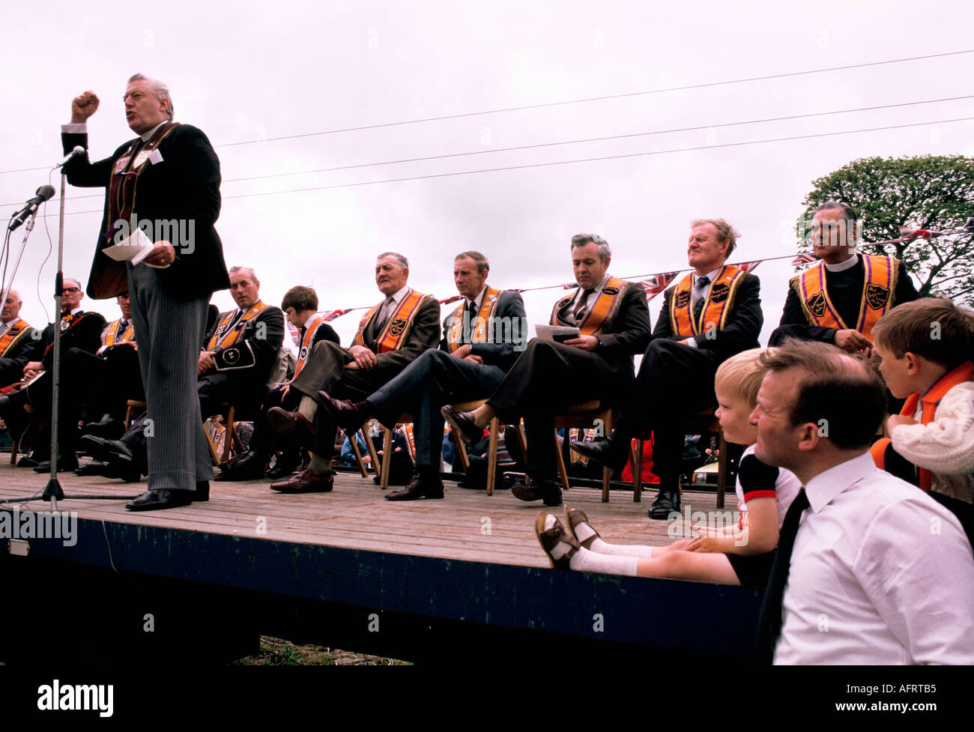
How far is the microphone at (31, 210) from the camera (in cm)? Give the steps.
Opposite edges: (7, 229), (52, 185)
Real span across the view ≈ 26.6 cm
Span in the image = √((52 - 7)² + (229 - 185)²) = 63 px
Focal length ≈ 750 px
Distance = focal length · real span / span in the image = 750 · 26.6 / 63 = 316.7 cm
